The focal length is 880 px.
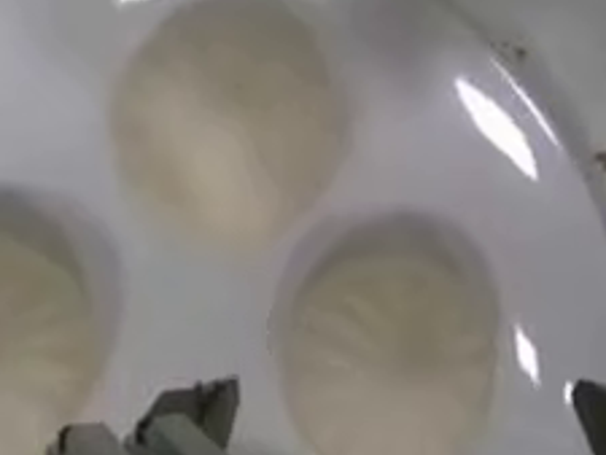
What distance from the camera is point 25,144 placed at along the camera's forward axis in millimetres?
303

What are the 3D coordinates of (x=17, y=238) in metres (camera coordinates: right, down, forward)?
(-0.096, 0.003, 0.306)

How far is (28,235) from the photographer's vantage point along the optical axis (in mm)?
307

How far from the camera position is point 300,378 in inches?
12.79

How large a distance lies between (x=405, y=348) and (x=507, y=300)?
0.04 meters

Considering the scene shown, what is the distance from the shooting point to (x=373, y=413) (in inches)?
12.98

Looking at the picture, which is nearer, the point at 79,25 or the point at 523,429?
the point at 79,25

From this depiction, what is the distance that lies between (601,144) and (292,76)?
13.1 centimetres

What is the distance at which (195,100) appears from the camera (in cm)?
31.1

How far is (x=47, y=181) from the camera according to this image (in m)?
0.31

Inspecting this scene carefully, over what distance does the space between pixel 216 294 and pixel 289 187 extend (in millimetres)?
46

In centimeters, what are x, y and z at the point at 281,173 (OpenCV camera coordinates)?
(-0.7, -2.0, 31.9)

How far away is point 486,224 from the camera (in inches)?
13.04

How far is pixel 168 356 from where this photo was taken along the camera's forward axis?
0.32 m

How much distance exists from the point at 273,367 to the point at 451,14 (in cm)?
14.3

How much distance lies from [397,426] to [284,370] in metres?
0.05

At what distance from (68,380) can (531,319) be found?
0.17 metres

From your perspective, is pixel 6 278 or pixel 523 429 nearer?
pixel 6 278

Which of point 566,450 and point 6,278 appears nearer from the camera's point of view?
point 6,278

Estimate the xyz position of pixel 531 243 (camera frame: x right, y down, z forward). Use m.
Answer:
(0.088, 0.006, 0.333)

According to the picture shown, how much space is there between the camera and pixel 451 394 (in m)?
0.33
